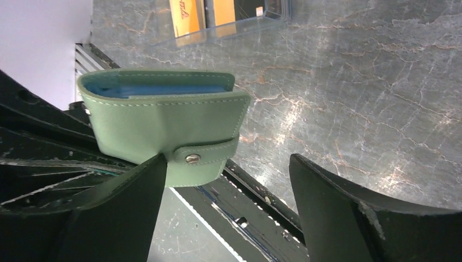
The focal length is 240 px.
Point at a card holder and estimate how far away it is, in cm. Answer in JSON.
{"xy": [170, 113], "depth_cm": 11.2}
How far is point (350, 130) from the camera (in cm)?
25.9
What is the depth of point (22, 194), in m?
0.132
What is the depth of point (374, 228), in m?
0.064
